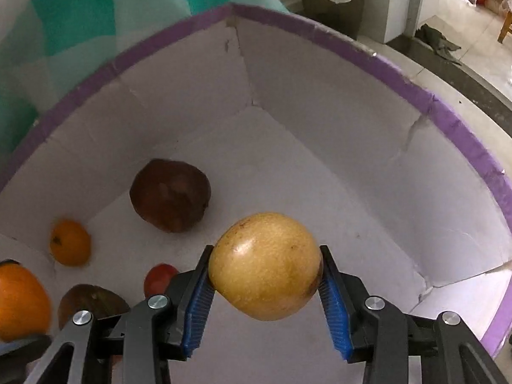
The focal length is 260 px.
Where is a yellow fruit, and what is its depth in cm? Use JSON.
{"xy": [265, 265], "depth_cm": 8.6}
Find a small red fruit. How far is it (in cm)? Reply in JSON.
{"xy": [161, 278], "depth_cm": 16.6}
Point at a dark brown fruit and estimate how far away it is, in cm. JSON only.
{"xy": [170, 195], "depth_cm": 17.1}
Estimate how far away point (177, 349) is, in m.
0.062
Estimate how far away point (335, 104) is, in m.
0.161
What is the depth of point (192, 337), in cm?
6.9
